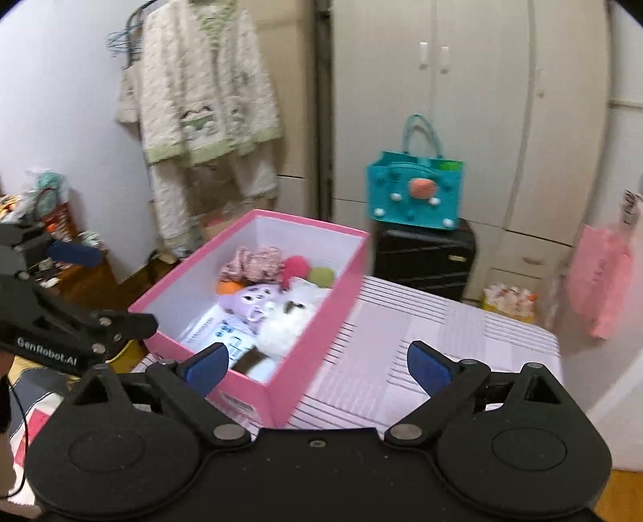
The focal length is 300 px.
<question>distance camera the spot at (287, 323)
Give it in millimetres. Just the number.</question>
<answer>332</answer>
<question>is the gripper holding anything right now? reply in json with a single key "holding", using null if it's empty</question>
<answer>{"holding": null}</answer>
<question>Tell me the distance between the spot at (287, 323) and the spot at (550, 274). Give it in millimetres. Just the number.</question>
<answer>1241</answer>
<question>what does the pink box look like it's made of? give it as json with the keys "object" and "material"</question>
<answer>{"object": "pink box", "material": "cardboard"}</answer>
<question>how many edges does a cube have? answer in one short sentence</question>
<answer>a cube has 12 edges.</answer>
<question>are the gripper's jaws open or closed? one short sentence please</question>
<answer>the gripper is open, with its two jaws spread well apart.</answer>
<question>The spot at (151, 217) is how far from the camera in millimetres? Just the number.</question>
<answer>1482</answer>
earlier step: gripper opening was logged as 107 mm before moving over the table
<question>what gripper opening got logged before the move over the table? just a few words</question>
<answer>107 mm</answer>
